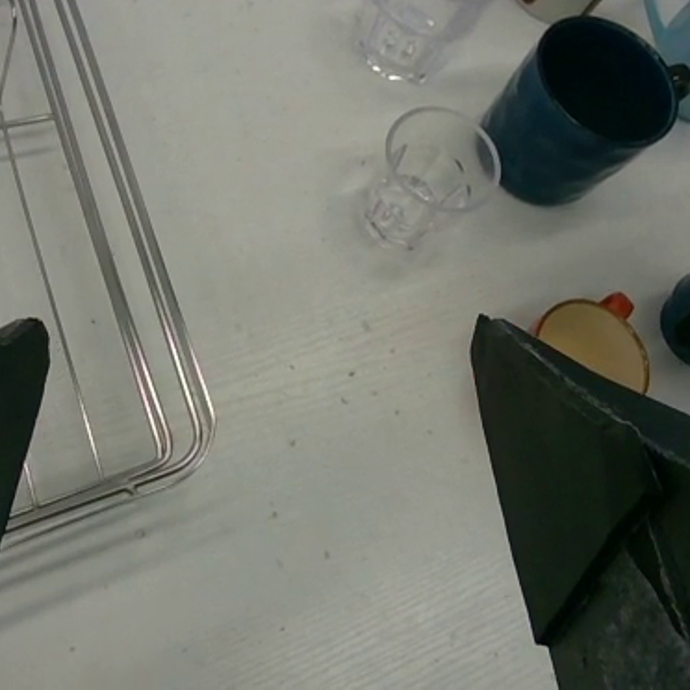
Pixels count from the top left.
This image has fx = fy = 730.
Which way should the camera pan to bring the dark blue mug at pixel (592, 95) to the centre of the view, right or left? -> Right
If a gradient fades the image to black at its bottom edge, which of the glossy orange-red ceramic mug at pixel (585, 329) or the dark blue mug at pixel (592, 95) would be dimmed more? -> The glossy orange-red ceramic mug
